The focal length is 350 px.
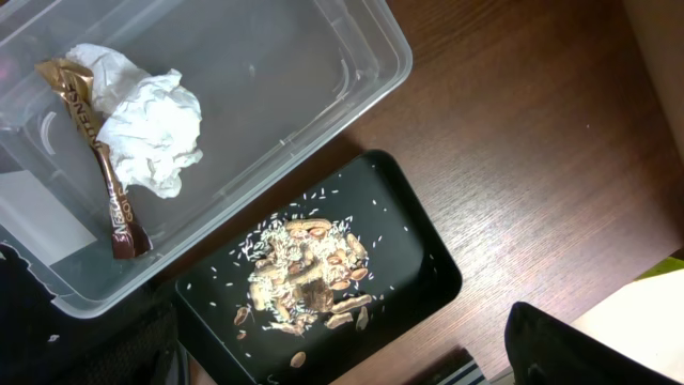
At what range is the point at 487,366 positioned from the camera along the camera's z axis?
1.449ft

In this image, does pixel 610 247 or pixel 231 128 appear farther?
pixel 610 247

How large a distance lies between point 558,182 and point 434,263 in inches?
7.16

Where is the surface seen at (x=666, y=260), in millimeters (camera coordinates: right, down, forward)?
(440, 93, 462)

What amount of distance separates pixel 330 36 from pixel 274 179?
171mm

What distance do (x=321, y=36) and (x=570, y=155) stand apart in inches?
12.71

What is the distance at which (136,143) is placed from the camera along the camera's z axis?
0.918ft

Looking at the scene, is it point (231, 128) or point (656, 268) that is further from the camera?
point (656, 268)

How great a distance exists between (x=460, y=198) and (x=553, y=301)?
19.6 centimetres

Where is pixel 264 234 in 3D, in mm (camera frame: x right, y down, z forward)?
(-78, 46, 364)

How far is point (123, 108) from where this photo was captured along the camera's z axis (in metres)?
0.271

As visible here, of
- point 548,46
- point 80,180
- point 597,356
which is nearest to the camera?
point 597,356

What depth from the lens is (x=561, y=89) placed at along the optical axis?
39.8cm

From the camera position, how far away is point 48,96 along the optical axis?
0.311 metres

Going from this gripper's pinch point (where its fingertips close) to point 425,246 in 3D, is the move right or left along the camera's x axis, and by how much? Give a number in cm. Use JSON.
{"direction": "right", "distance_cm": 10.0}

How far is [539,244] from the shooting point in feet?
1.395

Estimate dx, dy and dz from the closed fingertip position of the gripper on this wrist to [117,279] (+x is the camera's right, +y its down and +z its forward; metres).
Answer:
(-0.182, 0.038, 0.188)

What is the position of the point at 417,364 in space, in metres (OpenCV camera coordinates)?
(0.097, 0.213, 0.425)

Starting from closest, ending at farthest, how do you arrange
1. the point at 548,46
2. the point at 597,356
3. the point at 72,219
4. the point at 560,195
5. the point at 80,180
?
the point at 597,356 → the point at 72,219 → the point at 80,180 → the point at 548,46 → the point at 560,195

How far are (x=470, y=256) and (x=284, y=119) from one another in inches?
10.50

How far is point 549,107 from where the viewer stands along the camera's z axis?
399 millimetres

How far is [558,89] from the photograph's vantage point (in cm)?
39.7

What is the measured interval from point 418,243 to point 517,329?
31.1 centimetres

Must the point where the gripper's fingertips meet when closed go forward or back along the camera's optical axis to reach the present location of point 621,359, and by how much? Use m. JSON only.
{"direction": "back", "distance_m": 0.032}

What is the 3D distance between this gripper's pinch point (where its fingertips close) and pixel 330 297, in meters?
0.303

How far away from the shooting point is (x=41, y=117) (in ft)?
1.031
